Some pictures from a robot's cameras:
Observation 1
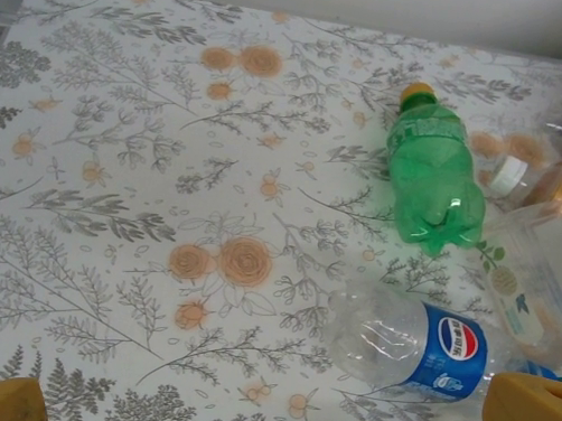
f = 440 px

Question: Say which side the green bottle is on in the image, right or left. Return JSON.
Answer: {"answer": "right"}

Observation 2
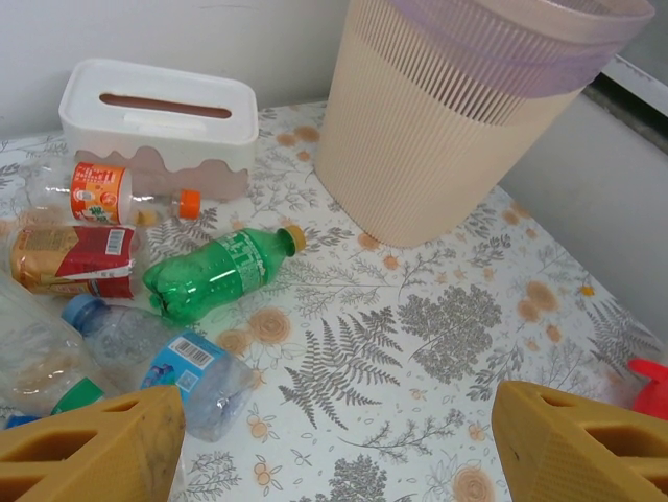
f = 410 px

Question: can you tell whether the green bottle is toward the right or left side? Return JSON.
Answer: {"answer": "left"}

